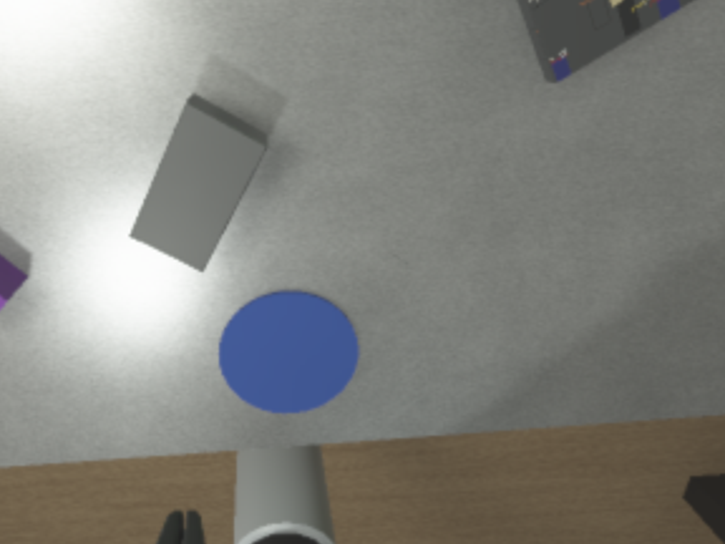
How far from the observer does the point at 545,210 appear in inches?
15.54

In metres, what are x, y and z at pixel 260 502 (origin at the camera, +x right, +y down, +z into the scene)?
(-0.088, 0.199, 0.467)

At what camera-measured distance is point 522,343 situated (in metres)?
0.43

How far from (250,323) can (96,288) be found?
0.11 metres

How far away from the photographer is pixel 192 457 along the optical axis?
1149 millimetres

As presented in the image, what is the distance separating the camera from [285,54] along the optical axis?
1.088 feet

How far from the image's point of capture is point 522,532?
54.34 inches

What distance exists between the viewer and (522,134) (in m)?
0.37

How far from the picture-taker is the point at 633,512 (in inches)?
55.19

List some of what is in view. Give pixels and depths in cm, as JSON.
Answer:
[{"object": "block", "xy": [200, 182], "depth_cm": 31.1}, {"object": "coaster", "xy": [288, 351], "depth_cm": 39.8}]

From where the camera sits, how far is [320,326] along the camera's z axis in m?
0.40

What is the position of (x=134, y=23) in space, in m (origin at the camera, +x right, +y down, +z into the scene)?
(-0.124, -0.132, 0.311)
